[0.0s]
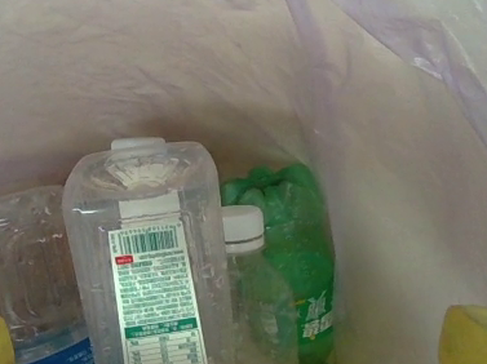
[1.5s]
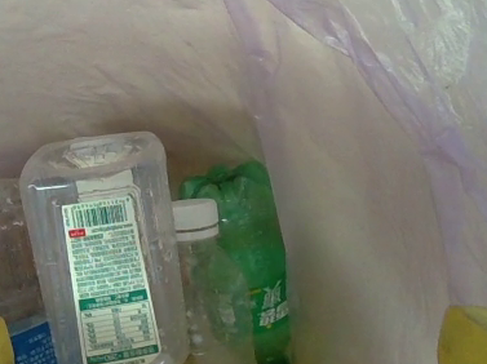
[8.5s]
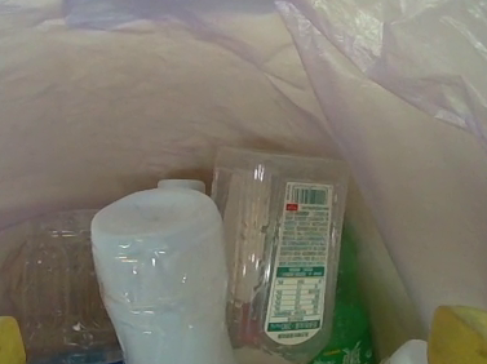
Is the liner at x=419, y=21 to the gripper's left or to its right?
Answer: Pretty sure it's right.
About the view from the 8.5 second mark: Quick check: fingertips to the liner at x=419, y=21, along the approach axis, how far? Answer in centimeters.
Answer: I'd say 8.4 centimeters.
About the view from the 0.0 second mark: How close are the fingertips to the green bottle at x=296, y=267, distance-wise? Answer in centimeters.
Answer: Close to 21.5 centimeters.
